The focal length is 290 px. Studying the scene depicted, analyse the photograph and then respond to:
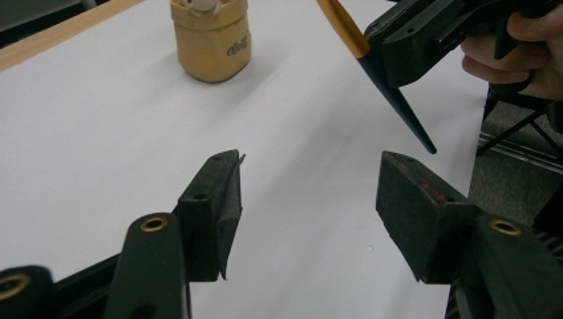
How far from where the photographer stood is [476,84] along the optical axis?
32.7 cm

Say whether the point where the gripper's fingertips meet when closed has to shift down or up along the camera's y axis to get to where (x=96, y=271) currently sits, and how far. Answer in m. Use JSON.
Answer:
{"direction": "down", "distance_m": 0.018}

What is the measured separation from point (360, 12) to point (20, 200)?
1.512 ft

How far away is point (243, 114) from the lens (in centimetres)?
29.3

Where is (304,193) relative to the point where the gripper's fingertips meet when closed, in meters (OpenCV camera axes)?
(0.009, 0.020, 0.123)

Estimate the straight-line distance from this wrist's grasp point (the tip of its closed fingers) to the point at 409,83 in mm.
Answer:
65

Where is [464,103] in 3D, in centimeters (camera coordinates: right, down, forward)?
(19.5, -6.1, 30.7)

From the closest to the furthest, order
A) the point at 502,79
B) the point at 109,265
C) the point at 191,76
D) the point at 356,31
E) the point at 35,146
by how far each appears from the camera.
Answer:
1. the point at 109,265
2. the point at 356,31
3. the point at 502,79
4. the point at 35,146
5. the point at 191,76

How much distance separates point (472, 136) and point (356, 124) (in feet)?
0.36

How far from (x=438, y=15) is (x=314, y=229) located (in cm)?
15.4

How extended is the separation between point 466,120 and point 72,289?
33.4cm

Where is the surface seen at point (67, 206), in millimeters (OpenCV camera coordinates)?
(-170, 37, 226)

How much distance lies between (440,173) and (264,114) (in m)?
0.17

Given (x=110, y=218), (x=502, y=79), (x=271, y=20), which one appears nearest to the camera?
(x=502, y=79)

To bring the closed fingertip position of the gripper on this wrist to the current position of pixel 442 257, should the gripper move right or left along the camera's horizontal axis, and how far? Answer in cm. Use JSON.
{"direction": "right", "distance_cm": 2.9}

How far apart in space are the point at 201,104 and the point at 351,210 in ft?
0.61

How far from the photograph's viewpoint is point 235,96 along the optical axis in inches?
12.21

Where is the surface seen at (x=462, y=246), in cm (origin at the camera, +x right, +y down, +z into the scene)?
(4.3, 2.0, 6.7)

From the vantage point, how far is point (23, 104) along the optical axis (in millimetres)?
302

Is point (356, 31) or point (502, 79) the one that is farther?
point (502, 79)

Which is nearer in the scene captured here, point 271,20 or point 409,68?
point 409,68

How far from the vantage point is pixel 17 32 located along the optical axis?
1419mm

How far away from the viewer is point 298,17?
42.1 cm

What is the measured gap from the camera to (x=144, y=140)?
27.1cm

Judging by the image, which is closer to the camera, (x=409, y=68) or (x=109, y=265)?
(x=109, y=265)

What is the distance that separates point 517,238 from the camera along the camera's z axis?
61 mm

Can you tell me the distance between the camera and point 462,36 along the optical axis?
0.13 metres
